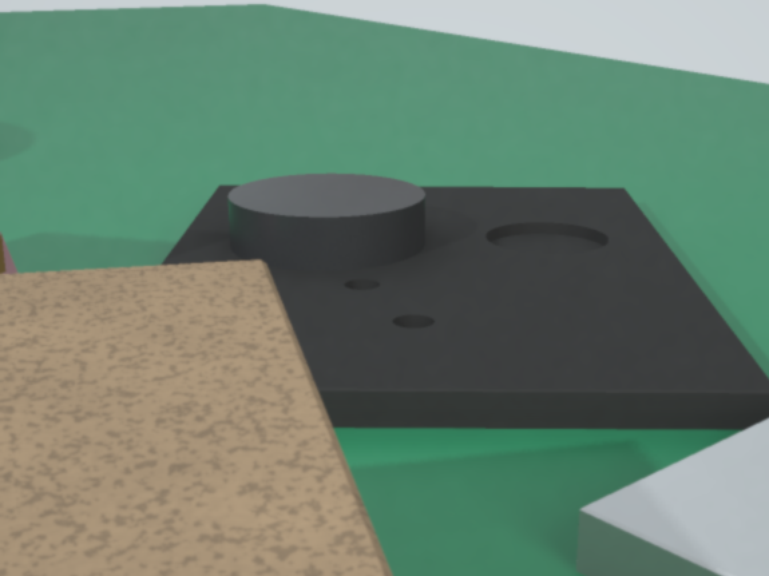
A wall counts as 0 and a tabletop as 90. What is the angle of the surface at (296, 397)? 90 deg.
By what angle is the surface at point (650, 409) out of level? 90 deg.
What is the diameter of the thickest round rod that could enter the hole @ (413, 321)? 1.0 cm.
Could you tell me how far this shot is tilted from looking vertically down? 73 deg.
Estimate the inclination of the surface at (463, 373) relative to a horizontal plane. 0 deg.
